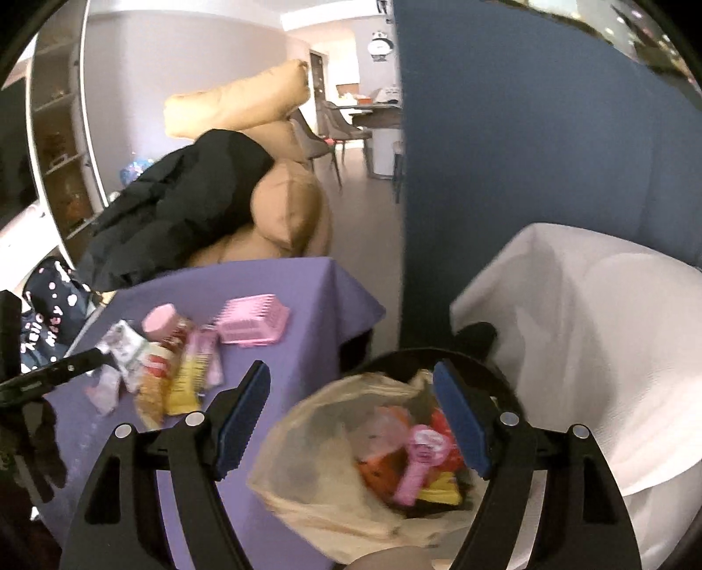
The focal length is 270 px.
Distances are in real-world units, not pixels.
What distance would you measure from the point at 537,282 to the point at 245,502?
0.349 metres

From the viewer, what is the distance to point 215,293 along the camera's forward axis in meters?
0.411

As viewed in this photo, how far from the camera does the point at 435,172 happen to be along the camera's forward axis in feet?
0.944

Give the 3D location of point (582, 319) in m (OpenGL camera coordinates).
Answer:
(0.169, -0.023, -0.144)

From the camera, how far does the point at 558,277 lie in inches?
7.50

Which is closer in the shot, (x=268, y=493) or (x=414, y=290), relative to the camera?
(x=268, y=493)

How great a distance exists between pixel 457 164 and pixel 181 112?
1.138 m

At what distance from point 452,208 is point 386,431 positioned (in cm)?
26.5

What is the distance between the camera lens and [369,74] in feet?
10.337

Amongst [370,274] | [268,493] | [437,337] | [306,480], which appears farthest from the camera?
[370,274]

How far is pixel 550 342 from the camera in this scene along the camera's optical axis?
0.188 metres

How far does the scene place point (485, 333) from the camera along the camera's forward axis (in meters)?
0.394

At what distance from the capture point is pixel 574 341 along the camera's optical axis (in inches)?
5.80

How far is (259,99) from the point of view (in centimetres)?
80.7

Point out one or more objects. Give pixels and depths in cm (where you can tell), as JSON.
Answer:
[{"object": "trash bin", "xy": [496, 373], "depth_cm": 26.0}, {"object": "blue partition", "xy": [527, 153], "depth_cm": 23.4}, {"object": "translucent bag", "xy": [307, 439], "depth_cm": 20.9}, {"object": "dark bag", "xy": [48, 316]}]

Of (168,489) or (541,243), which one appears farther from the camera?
(541,243)

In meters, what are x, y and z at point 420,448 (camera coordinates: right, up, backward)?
(0.073, -0.171, -0.242)

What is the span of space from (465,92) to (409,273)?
0.844 feet
